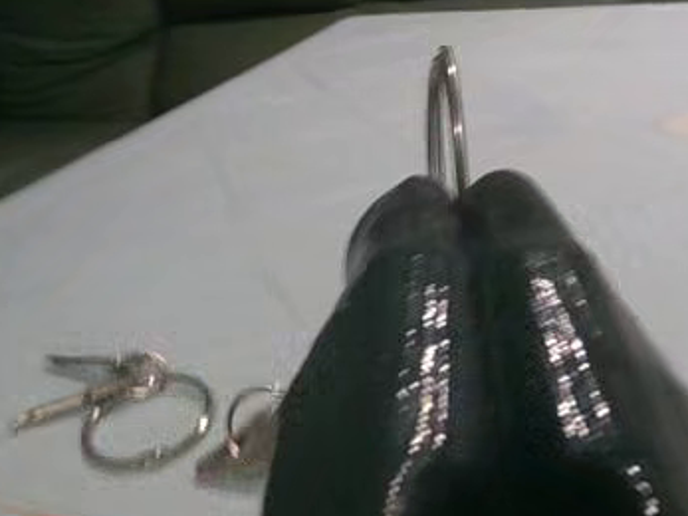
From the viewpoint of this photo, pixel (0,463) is 10.5 in away.
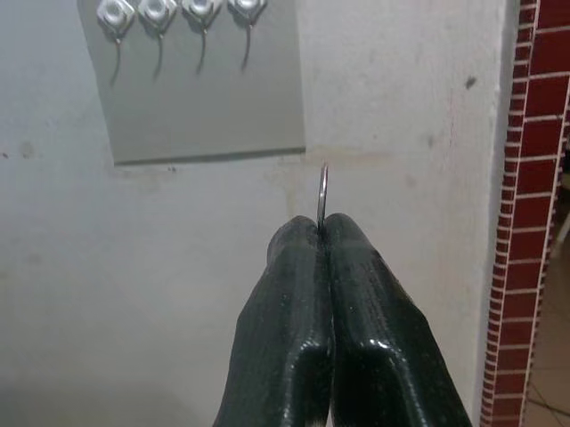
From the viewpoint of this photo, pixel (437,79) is 19.0 in away.
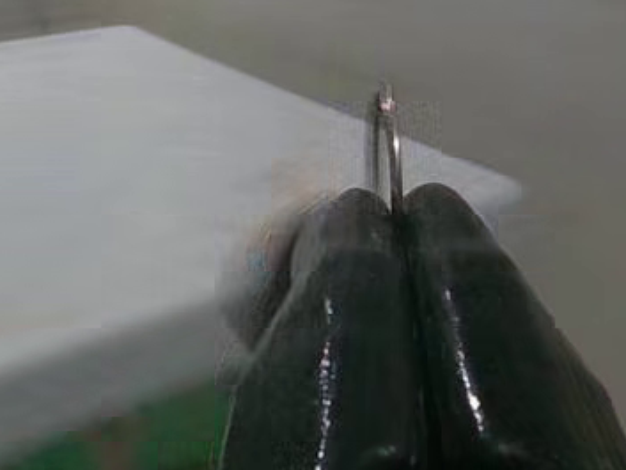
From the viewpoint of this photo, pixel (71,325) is 12.4 in away.
